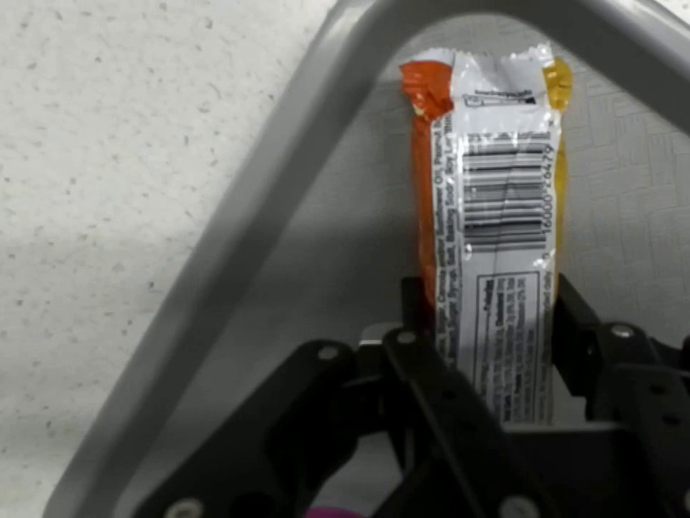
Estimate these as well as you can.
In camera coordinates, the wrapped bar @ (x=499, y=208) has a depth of 14 cm.
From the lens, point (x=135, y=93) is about 18 cm away.
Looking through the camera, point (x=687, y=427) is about 8 cm away.
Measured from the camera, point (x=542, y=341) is 14 cm away.
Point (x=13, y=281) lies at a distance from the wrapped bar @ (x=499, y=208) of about 18 cm.
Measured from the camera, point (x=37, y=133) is 19 cm away.
